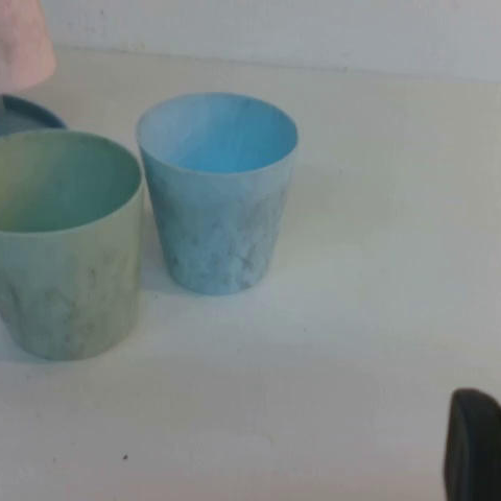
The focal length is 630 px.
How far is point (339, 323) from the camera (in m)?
0.34
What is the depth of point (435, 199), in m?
0.44
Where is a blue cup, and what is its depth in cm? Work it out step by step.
Position in the image: (217, 151)
Edge pixels: (207, 93), (251, 285)
Span in pixels = sqrt((251 - 207)**2 + (285 - 93)**2) = 197 px
Physical span ~ 10.6 cm
Depth = focal length * physical span / span in pixels = 630 * 10.6 / 197 = 33.9 cm
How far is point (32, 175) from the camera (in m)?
0.30
